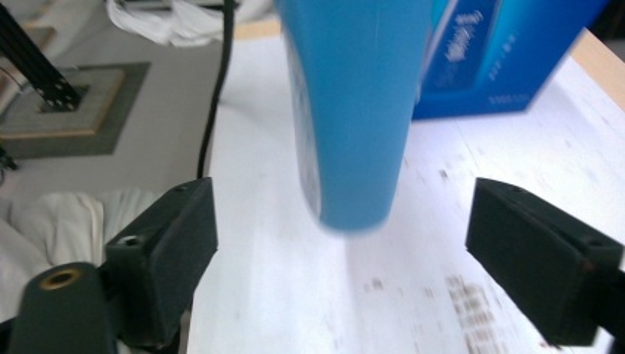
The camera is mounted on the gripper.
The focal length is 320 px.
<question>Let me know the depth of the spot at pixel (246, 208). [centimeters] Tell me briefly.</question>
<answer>The distance from the camera to the spot at pixel (246, 208) is 33.0 centimeters.</answer>
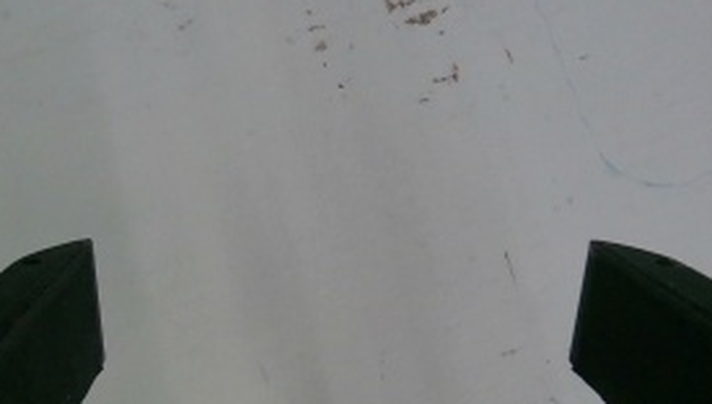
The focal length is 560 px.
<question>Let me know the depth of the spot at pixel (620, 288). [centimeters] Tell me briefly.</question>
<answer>The distance from the camera to the spot at pixel (620, 288) is 9.1 centimeters.</answer>
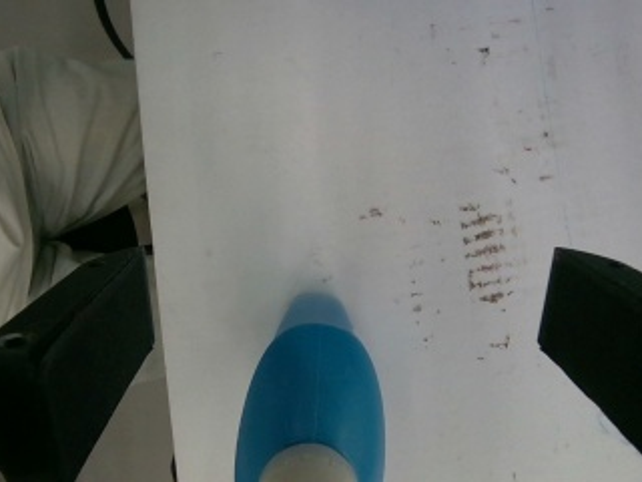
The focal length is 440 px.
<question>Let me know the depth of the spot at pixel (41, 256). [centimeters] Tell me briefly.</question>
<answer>The distance from the camera to the spot at pixel (41, 256) is 47.4 centimeters.</answer>
